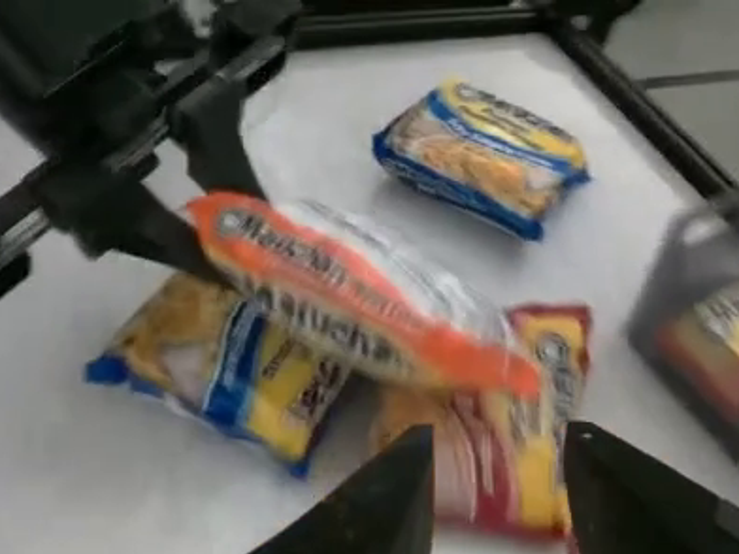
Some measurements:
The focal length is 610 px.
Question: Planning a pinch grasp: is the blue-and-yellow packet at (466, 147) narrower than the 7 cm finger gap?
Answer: No.

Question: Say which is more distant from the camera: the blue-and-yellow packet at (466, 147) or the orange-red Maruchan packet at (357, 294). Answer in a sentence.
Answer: As for the blue-and-yellow packet at (466, 147) and the orange-red Maruchan packet at (357, 294), the farther away is the blue-and-yellow packet.

